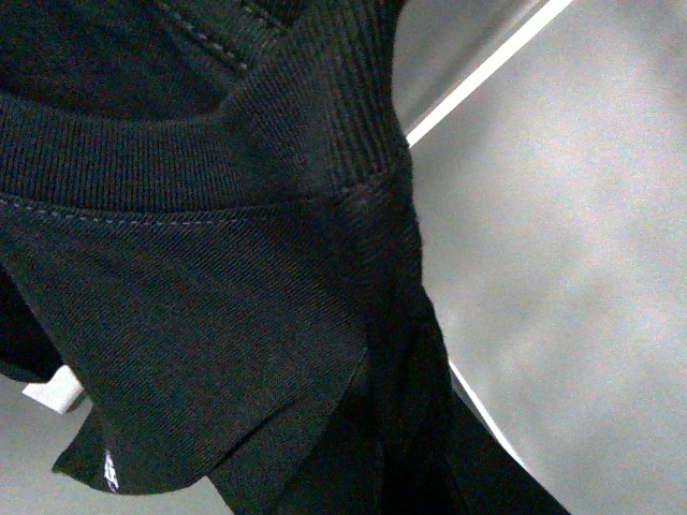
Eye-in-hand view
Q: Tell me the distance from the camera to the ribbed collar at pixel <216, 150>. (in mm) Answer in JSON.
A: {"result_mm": 89}
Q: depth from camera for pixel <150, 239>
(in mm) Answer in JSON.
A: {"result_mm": 93}
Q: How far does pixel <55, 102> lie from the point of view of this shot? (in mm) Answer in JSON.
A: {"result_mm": 91}
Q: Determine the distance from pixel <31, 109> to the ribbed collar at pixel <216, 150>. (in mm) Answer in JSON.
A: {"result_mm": 39}
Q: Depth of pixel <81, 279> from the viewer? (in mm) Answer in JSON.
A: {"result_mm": 97}
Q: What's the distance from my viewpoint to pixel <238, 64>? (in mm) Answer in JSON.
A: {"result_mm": 83}
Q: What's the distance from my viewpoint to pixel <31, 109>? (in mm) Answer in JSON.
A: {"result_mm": 88}
